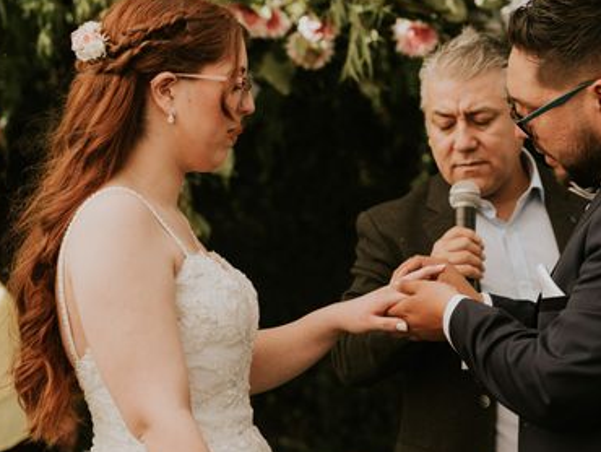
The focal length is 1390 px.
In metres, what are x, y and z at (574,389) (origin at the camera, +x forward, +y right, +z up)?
(2.41, 0.48, -0.29)

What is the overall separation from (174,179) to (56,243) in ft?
0.89

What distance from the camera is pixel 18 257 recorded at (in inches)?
117

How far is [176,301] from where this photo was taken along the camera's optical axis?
8.99 feet

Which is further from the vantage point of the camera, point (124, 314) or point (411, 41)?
point (411, 41)

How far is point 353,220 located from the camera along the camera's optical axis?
31.6 feet

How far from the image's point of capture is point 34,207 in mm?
2954

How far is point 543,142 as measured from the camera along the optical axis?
263 cm

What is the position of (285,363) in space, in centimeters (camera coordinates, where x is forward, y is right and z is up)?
(329, -4, -33)

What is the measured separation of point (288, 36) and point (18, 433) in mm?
1821

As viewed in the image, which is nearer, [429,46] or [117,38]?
[117,38]

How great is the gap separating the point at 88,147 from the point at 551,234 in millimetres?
1350

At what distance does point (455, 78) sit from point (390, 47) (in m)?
2.39

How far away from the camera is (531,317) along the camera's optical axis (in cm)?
308

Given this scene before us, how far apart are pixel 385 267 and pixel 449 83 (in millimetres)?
506

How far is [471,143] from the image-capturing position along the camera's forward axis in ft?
11.6

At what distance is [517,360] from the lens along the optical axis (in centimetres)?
250

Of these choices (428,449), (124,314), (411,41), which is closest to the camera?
(124,314)

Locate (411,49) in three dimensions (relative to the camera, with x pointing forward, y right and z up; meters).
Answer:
(5.19, 0.42, 0.66)

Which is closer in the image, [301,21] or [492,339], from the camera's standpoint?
[492,339]

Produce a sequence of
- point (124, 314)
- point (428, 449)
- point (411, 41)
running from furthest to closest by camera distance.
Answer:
point (411, 41) → point (428, 449) → point (124, 314)

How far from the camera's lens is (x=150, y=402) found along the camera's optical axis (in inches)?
101

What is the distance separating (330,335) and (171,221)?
65 centimetres
